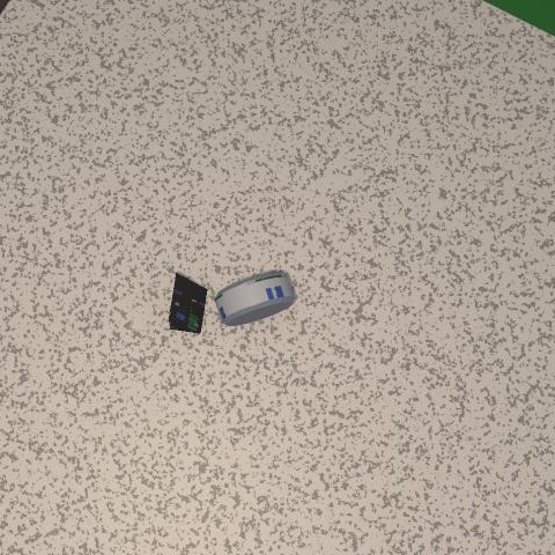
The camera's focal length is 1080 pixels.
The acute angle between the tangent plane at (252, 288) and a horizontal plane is 4°.
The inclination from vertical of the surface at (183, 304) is 29°.
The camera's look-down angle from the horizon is 77°.
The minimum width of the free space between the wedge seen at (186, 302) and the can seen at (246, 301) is 24 millimetres.
